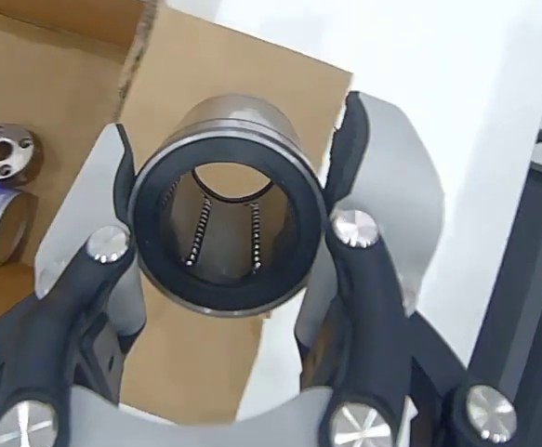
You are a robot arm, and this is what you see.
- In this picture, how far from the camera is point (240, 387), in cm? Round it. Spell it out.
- Twenty-eight centimetres.
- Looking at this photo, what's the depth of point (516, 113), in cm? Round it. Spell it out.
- Forty-four centimetres.
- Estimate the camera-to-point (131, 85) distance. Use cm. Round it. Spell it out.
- Twenty-four centimetres.
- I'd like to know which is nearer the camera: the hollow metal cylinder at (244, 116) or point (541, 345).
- The hollow metal cylinder at (244, 116).
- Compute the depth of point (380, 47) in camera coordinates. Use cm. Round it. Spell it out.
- Forty-one centimetres.
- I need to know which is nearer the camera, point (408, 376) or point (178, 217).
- Point (408, 376).
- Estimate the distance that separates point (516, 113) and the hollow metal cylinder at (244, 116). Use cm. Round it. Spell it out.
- Forty-two centimetres.
